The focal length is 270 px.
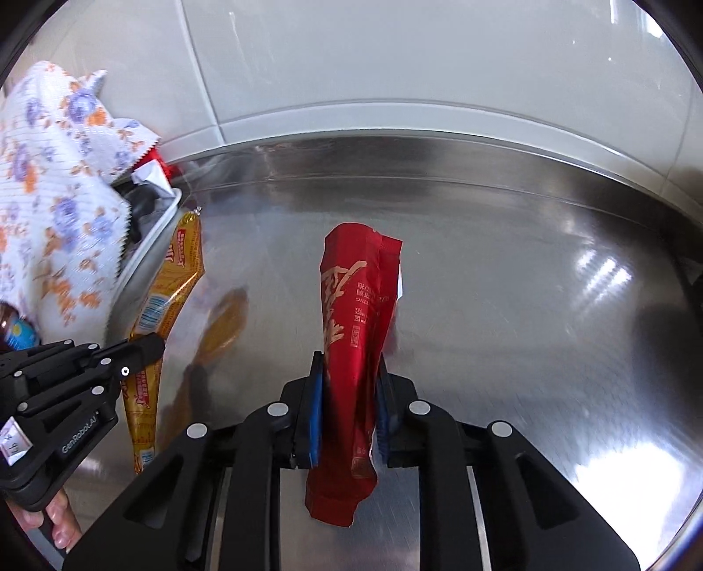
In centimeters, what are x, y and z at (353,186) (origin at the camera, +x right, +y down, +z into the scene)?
(0.3, -10.2, 25.5)

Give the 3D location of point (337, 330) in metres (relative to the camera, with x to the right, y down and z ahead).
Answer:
(-0.005, 0.017, 0.106)

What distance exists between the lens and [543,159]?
0.198 metres

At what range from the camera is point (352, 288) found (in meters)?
0.116

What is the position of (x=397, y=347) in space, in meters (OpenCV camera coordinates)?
(0.027, 0.035, 0.154)

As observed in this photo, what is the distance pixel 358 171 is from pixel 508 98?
173 millimetres

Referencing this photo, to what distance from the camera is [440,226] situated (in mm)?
209

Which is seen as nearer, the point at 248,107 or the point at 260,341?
the point at 260,341

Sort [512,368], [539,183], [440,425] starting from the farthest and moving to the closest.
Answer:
[539,183] > [512,368] > [440,425]

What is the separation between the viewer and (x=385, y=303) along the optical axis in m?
0.122

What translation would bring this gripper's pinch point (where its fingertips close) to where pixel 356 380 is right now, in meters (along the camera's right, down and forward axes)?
(0.001, -0.003, -0.034)

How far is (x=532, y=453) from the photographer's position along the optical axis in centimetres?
4.9

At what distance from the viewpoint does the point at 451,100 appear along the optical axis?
0.188 metres

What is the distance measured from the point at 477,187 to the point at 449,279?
0.417 feet

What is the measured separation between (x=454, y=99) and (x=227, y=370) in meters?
0.284

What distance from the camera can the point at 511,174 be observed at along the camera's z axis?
0.222 m

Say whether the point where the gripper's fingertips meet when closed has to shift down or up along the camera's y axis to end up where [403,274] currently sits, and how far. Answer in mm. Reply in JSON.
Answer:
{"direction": "up", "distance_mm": 46}

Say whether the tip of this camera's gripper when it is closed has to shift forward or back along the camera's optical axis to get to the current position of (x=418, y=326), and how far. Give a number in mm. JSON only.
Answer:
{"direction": "forward", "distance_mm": 31}

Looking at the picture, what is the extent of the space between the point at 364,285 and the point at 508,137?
0.223 metres

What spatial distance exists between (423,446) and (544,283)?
169mm

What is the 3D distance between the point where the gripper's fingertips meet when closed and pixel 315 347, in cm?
3.8

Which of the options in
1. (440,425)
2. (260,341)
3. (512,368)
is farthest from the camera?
(260,341)

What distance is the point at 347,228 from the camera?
0.137 meters

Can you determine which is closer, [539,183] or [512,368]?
[512,368]

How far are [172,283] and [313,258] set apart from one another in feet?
0.344

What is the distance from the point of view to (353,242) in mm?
131

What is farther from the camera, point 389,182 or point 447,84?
point 389,182
